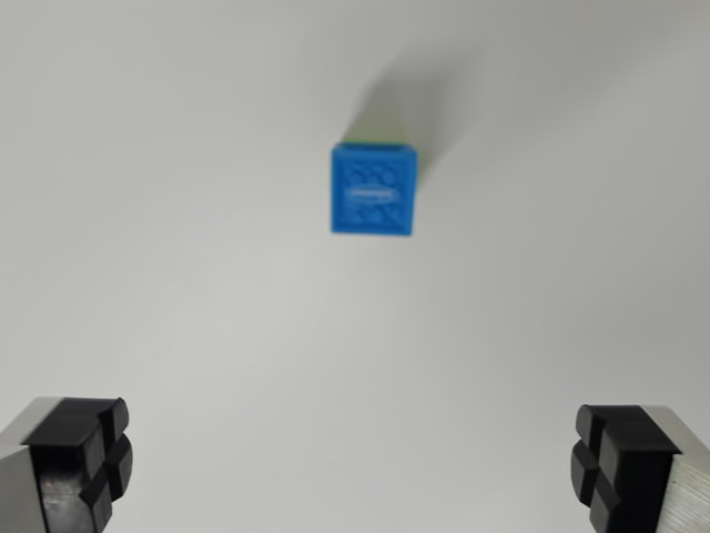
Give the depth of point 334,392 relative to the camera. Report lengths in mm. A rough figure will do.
514 mm.
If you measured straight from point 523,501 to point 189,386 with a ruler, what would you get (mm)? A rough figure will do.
335 mm.
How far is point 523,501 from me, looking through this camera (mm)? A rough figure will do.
546 mm.
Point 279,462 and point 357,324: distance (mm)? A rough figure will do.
161 mm.
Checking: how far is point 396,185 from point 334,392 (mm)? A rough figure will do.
234 mm.
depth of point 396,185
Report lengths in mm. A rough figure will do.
355 mm.
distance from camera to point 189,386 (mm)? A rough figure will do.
513 mm.
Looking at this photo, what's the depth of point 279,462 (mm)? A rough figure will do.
537 mm.
